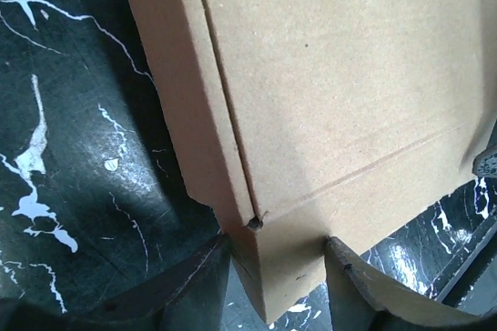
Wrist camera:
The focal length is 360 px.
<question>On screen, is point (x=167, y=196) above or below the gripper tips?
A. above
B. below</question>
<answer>A. above</answer>
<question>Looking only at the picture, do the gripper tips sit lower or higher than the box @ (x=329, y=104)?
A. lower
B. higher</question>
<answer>A. lower</answer>
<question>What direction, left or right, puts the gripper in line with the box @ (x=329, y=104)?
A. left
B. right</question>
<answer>B. right</answer>
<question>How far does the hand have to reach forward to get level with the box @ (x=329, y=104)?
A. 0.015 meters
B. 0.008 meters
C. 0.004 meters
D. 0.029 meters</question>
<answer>D. 0.029 meters</answer>
